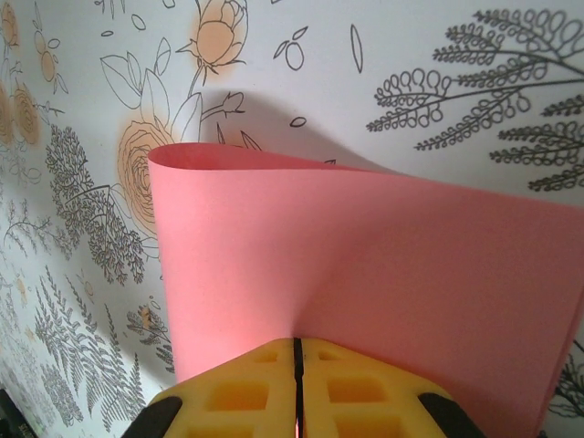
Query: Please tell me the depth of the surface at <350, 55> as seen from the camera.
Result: roughly 2.7 in
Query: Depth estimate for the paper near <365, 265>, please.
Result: roughly 3.0 in
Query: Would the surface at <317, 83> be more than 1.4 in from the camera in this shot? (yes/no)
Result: yes
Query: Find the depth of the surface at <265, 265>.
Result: roughly 3.6 in
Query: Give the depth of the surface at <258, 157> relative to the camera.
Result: roughly 3.4 in
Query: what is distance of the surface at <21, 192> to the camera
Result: roughly 8.1 in
